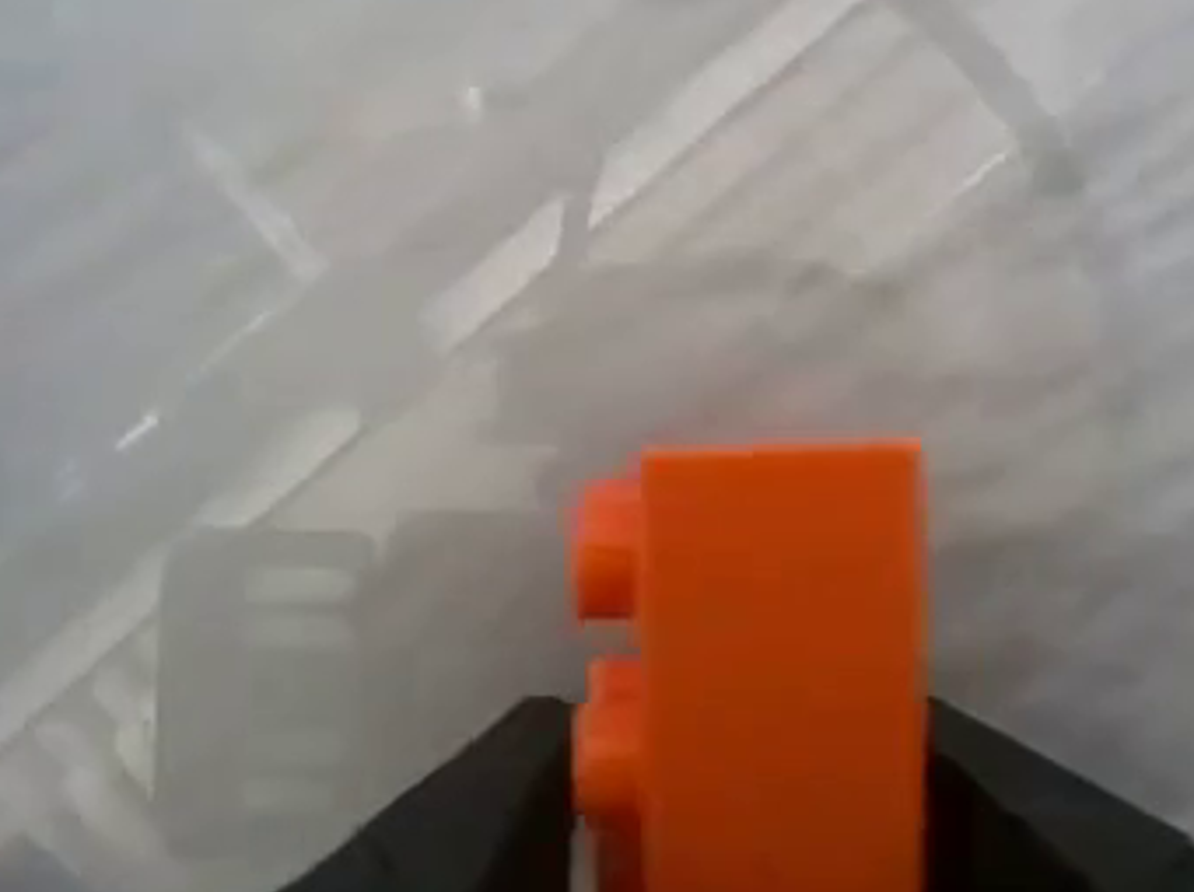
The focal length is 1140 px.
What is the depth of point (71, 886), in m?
0.112
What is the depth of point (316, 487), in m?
0.105
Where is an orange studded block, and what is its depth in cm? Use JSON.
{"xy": [751, 729], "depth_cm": 7.3}
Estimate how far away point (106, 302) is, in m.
0.104
